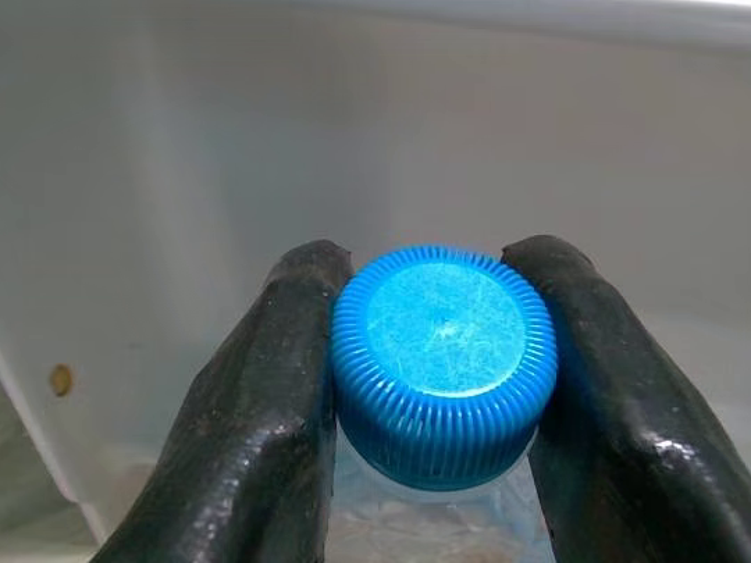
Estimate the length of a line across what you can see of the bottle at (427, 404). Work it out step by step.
True size: about 2.6 cm
Edge pixels: (336, 403), (543, 407)
Size in pixels = sqrt((543 - 336)^2 + (407 - 403)^2) = 207 px
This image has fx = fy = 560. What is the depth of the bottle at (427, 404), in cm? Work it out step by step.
Distance from the camera = focal length * true size / size in pixels = 560 * 2.6 / 207 = 7.0 cm
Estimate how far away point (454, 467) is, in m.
0.067
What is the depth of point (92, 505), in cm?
23.0
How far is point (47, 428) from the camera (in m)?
0.197
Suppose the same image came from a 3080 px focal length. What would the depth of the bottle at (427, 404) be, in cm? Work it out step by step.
Distance from the camera = focal length * true size / size in pixels = 3080 * 2.6 / 207 = 38.7 cm
